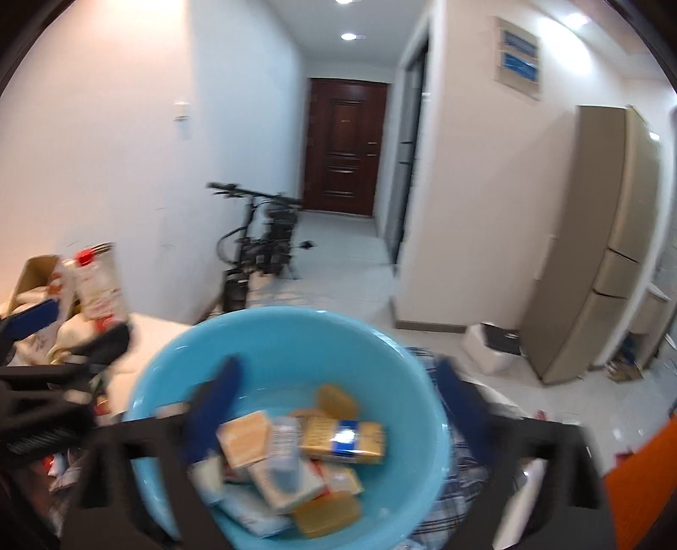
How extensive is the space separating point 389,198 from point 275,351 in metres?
2.961

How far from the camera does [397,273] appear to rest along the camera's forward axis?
2.366 m

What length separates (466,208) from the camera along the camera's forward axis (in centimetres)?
124.3

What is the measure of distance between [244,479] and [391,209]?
298.7 cm

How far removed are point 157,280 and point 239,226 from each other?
0.990 m

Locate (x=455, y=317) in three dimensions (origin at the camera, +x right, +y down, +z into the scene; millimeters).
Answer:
(774, 214, 1592)

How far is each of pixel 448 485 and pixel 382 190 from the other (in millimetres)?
3477

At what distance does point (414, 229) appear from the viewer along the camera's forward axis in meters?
1.431

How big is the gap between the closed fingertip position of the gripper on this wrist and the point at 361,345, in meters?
0.183

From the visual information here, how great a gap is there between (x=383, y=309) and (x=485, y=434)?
181.6 cm

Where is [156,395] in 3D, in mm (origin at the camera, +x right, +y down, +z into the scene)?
(-182, 110, 196)

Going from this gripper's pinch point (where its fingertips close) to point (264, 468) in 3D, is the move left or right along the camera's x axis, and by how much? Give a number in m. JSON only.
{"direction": "left", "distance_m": 0.068}

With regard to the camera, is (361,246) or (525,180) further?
(361,246)

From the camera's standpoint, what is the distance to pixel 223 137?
1338 mm

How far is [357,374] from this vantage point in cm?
31.1

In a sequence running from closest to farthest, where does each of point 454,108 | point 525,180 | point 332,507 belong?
1. point 332,507
2. point 454,108
3. point 525,180

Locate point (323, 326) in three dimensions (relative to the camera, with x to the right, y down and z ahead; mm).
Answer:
(-19, 51, 325)

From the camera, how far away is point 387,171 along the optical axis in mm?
3055

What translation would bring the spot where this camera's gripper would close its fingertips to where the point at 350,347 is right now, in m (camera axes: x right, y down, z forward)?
(0.014, 0.040, 0.186)

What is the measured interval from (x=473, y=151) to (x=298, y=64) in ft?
8.683

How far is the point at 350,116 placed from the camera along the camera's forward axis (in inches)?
123.55

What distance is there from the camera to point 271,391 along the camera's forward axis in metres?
0.329

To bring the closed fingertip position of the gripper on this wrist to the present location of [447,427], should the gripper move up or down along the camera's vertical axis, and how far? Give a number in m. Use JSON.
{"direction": "down", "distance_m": 0.089}

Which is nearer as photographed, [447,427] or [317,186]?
[447,427]

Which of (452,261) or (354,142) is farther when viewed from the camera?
(354,142)

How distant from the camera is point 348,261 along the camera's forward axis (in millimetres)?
2498

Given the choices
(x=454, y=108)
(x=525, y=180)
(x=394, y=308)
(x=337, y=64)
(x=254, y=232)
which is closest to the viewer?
(x=454, y=108)
